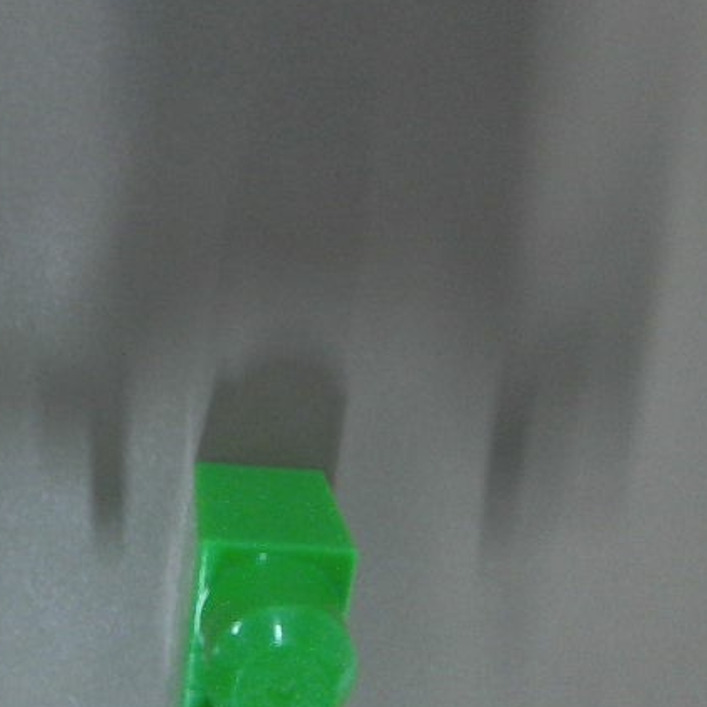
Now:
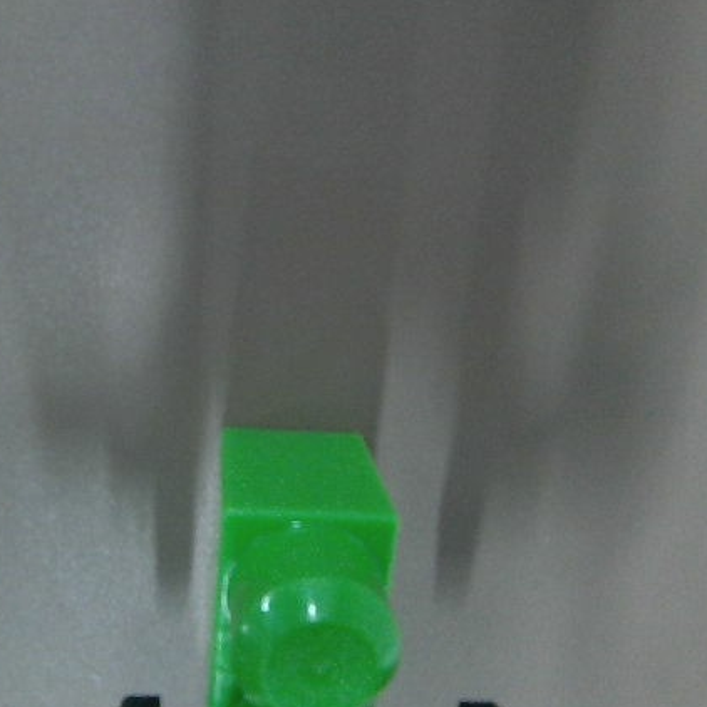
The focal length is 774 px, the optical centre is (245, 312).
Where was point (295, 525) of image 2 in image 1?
[263, 556]
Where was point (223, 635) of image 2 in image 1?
[195, 656]
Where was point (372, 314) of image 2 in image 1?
[335, 356]
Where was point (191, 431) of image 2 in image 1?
[167, 464]
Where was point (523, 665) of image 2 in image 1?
[471, 679]
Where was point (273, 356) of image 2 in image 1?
[244, 394]
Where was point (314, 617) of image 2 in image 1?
[280, 641]
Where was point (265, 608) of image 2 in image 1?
[235, 633]
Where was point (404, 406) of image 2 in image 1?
[364, 440]
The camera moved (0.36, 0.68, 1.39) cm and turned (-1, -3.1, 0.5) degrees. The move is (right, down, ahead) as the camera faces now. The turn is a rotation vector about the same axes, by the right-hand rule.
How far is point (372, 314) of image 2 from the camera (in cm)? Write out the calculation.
Match in image 1: (335, 356)
Lens distortion: small
With the camera's turn undone = (335, 356) rotated by (1, 3.1, -0.5) degrees = (378, 342)
Shift in y = 342 - 314 = 28 px
Pixels from centre = 342 - 312 = 30 px
Depth = (focal length × move down - pixels from centre × move ahead) / shift = (774 × 0.68 - 30 × 1.39) / 28 = (526.32 - 41.7) / 28 = 484.62 / 28 = 17.3 cm
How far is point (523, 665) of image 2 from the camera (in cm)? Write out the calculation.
Match in image 1: (471, 679)
Lens distortion: small
With the camera's turn undone = (471, 679) rotated by (1, 3.1, -0.5) degrees = (518, 667)
Shift in x = 518 - 523 = -5 px, too small to triangulate
Depth by eye ≈ 19.3 cm
